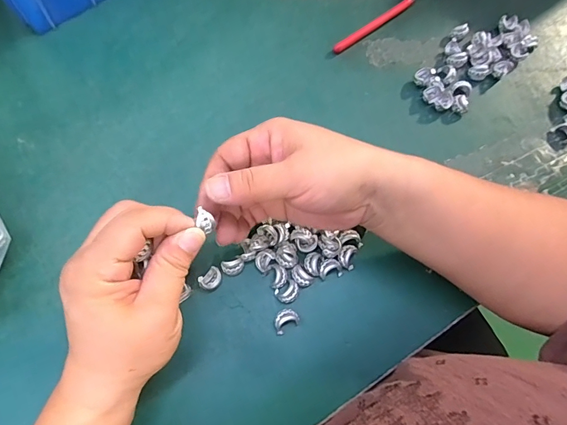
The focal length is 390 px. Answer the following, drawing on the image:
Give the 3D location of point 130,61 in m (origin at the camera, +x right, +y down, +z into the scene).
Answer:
(-0.147, -0.145, 0.364)

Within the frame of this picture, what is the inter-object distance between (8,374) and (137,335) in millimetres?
147

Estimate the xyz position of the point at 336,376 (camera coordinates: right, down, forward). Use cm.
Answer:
(3.7, 11.7, 28.4)

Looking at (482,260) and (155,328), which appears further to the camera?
(482,260)

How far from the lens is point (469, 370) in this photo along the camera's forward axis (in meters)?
0.226

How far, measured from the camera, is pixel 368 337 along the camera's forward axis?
0.298 meters

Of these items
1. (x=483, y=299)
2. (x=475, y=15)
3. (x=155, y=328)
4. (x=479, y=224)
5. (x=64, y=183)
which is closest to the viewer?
(x=155, y=328)

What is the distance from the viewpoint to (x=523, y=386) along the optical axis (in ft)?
0.661

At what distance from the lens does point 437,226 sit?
0.827 feet

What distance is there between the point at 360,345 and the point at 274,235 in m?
0.103

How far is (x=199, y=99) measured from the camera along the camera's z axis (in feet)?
1.160

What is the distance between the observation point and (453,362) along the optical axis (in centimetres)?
24.1

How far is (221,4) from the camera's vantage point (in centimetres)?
39.0

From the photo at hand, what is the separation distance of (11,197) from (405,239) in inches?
12.10

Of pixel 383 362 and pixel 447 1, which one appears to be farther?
pixel 447 1

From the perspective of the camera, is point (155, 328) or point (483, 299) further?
point (483, 299)

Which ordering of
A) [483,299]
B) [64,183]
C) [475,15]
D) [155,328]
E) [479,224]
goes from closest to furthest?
[155,328] → [479,224] → [483,299] → [64,183] → [475,15]

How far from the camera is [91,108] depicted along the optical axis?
0.341 metres

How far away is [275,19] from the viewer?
0.387 meters

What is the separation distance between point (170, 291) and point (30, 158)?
0.209 metres

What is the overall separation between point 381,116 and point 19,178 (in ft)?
1.050

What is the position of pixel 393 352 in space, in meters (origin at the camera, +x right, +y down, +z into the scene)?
(0.080, 0.104, 0.296)

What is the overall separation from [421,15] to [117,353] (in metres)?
0.410
